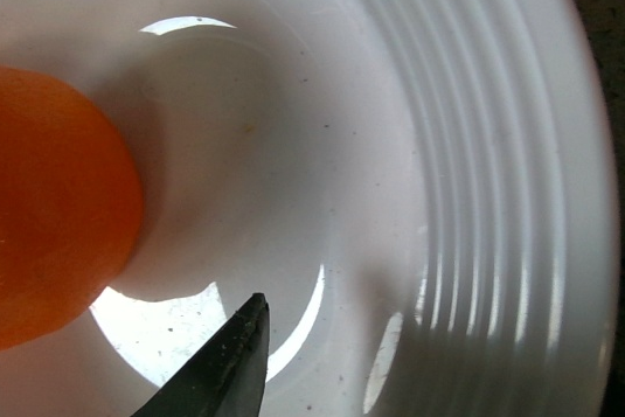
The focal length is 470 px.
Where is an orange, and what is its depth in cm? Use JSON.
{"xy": [55, 181], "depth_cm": 10.3}
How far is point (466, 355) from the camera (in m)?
0.080
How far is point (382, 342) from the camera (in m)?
0.102
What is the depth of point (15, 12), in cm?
13.2
